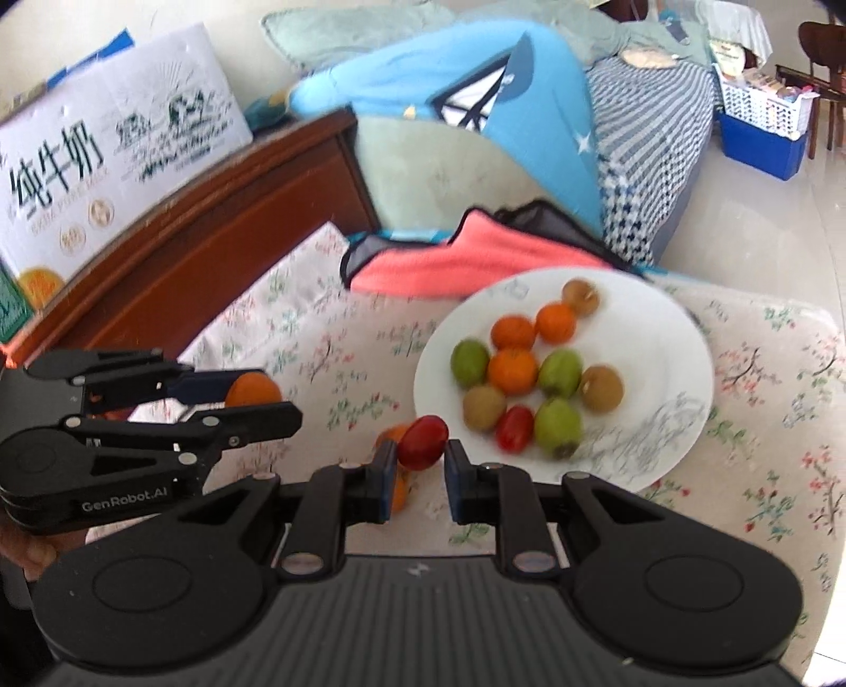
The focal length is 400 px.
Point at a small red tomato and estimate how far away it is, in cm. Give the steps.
Pixel: (421, 444)
Opposite edges: (406, 468), (440, 418)
Size in pixels = sqrt((440 - 406)^2 + (468 - 418)^2) = 60 px
Real size: about 2.3 cm
Distance = focal length * real size / size in pixels = 400 * 2.3 / 60 = 15.3 cm
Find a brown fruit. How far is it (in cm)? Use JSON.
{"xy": [600, 390], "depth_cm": 20.7}
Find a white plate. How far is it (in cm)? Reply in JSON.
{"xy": [641, 332], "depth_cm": 24.8}
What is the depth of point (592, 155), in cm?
31.5
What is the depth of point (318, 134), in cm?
41.3
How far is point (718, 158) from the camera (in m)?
1.092
